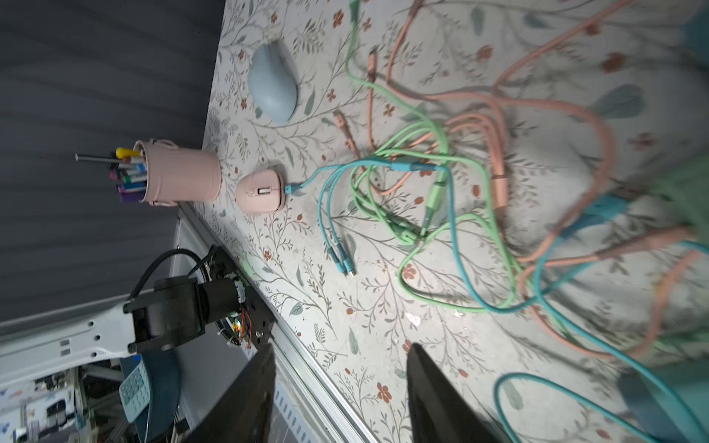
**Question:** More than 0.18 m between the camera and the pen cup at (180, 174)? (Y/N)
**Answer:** Y

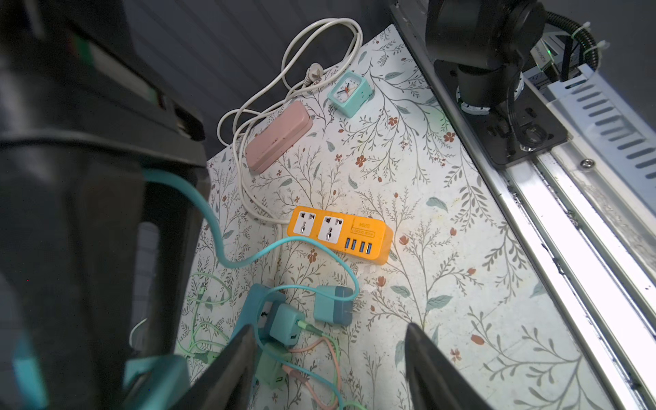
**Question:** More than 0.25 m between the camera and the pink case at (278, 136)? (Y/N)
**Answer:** Y

